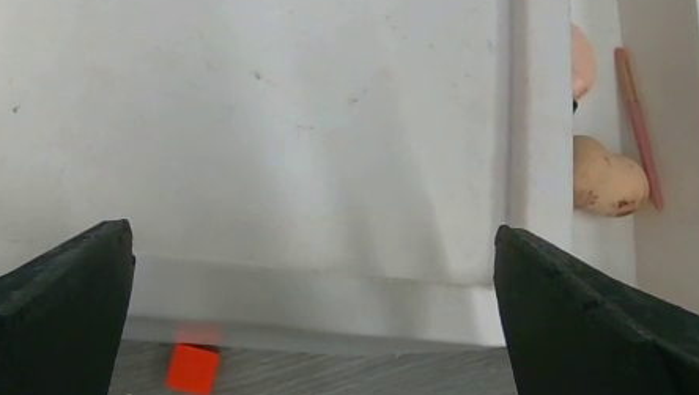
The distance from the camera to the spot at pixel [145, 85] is 19.5 centimetres.
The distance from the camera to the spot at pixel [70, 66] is 19.4 centimetres.
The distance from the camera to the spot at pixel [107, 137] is 19.1 centimetres.
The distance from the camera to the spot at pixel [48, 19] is 19.6 centimetres.
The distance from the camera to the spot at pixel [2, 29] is 19.4 centimetres.
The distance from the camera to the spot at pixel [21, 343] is 9.5 centimetres.
